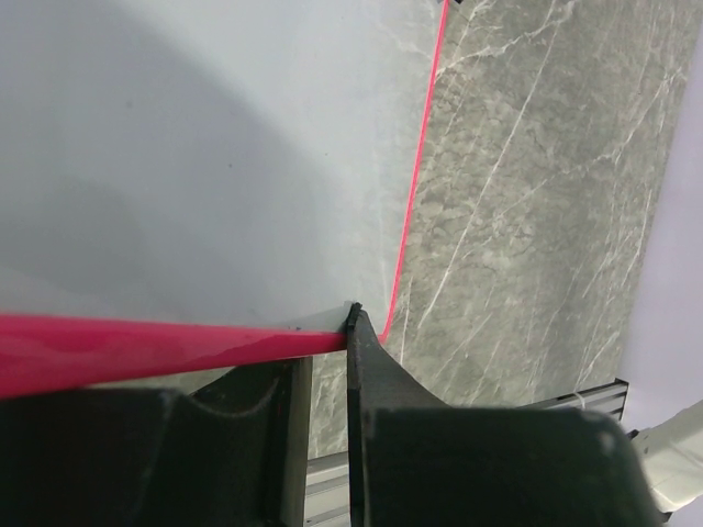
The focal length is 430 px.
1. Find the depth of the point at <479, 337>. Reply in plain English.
Depth: 43.7 cm.
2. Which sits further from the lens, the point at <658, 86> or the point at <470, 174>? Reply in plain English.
The farther one is the point at <658, 86>.
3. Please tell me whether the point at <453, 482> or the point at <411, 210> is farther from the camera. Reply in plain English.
The point at <411, 210> sits farther back.
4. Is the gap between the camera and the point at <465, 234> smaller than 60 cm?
yes
